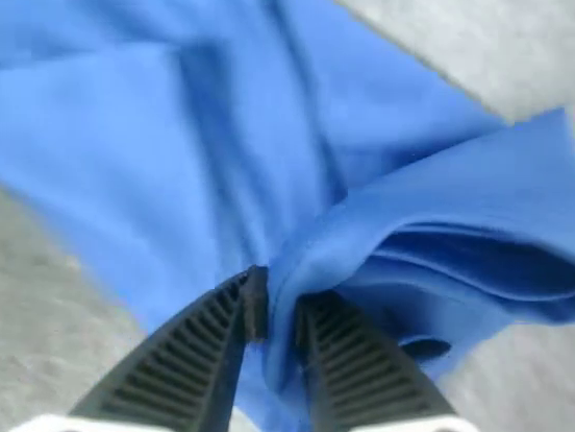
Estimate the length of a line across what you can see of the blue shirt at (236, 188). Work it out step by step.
Actual size ≈ 13.4 cm
Endpoints: (130, 307), (375, 33)
Size in the image = √((375 - 130)² + (307 - 33)²) = 368 px
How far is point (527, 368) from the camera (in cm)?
18.8
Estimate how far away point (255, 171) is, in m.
0.164
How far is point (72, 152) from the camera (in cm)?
16.3
